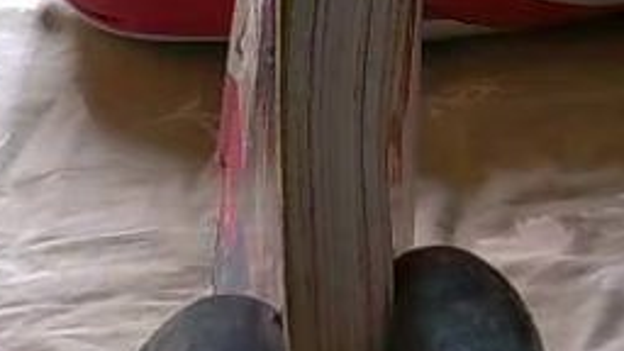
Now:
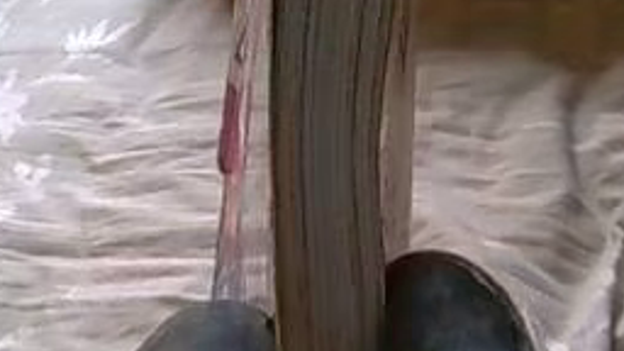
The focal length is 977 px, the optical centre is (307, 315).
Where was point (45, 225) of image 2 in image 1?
out of view
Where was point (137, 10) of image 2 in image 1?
[4, 127]
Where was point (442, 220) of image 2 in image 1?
out of view
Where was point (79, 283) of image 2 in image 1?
out of view
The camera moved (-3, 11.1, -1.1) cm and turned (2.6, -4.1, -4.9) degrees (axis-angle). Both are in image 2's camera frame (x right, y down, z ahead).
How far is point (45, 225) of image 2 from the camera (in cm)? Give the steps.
Same point in image 1: out of view, so can't triangulate
Depth by eye ≈ 56.6 cm
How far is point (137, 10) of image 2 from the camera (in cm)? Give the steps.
Same point in image 1: (4, 127)
Lens distortion: small
With the camera's turn undone = (4, 127) rotated by (-2.6, 4.1, 4.9) degrees = (96, 154)
Shift in y = 154 - 10 = 144 px
Pixels from centre = 154 - 315 = -161 px
Depth = (focal length * move down - pixels from centre * move ahead) / shift = (977 * 11.1 - (-161) * (-1.1)) / 144 = (10844.7 - 177.1) / 144 = 10667.6 / 144 = 74.1 cm
